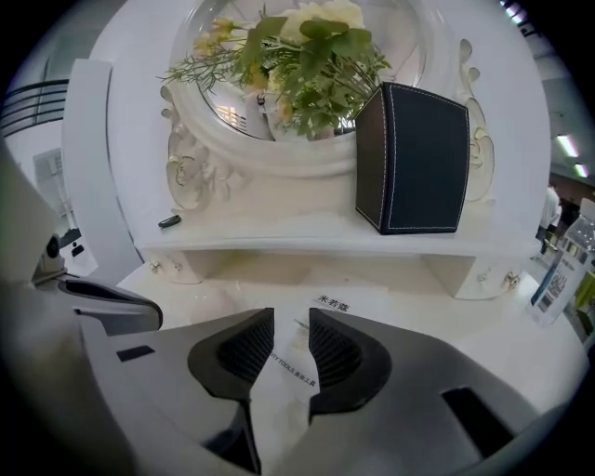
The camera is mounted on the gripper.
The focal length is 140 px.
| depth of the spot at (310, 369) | 9.5 cm. |
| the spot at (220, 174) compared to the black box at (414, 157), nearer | The black box at (414, 157). |
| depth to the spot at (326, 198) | 20.5 cm. |
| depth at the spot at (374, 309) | 14.1 cm. |
